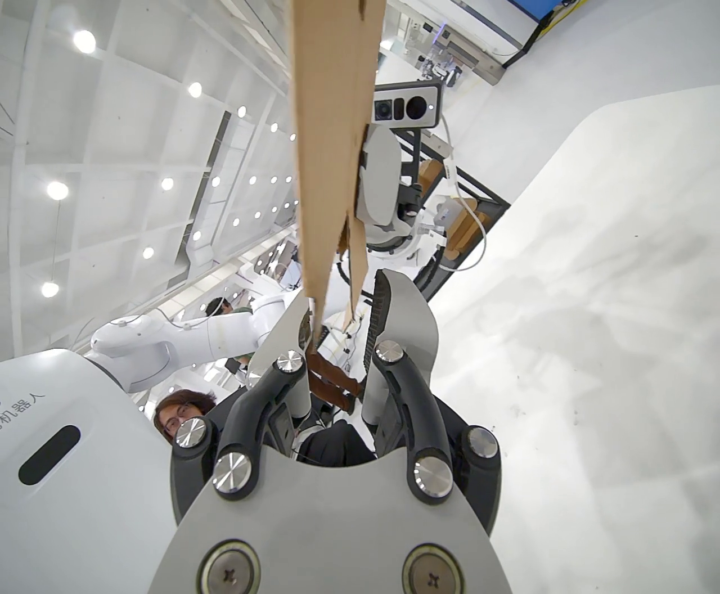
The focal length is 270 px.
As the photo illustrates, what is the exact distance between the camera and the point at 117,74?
2.705 m

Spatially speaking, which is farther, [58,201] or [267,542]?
[58,201]

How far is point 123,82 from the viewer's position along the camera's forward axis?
2800mm

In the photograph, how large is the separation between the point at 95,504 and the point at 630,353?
1.779ft

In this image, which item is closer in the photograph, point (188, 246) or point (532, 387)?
point (532, 387)

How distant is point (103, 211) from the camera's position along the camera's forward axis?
126.20 inches

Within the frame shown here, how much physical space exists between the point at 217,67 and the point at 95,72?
1644 millimetres

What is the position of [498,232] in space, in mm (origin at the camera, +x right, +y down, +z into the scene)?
(283, -101, 506)

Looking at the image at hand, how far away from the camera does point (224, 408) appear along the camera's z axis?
80 millimetres

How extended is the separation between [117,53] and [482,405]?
433.8 cm

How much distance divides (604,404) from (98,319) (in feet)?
16.866

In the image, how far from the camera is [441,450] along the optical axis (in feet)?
0.204

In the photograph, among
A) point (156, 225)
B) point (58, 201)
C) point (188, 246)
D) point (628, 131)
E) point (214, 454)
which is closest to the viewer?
point (214, 454)

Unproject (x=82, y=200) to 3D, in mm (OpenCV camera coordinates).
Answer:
(-3058, -967, 2940)

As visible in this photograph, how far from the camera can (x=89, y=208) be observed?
3.048 metres

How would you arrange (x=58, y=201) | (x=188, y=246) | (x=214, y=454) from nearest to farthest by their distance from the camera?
(x=214, y=454)
(x=58, y=201)
(x=188, y=246)

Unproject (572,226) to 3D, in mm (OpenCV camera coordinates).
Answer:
(298, -77, 343)

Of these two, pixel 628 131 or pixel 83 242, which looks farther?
pixel 83 242

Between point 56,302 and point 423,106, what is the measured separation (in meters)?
4.596

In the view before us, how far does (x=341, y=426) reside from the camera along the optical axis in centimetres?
99.5

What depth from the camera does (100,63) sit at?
252.1 centimetres

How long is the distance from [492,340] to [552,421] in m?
0.143

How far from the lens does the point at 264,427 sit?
0.068 meters
